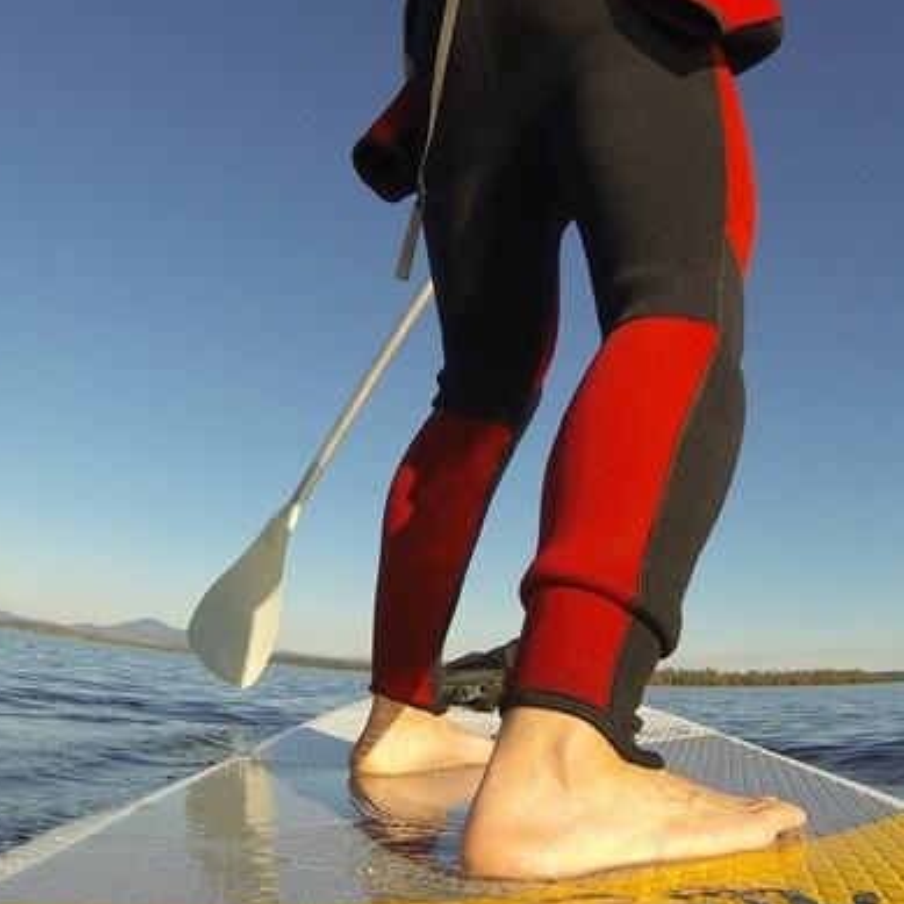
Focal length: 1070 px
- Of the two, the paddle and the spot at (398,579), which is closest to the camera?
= spot at (398,579)
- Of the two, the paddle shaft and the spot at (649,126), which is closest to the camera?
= spot at (649,126)
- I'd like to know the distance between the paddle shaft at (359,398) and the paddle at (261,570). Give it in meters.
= 0.39
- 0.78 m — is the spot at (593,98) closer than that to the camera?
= No.
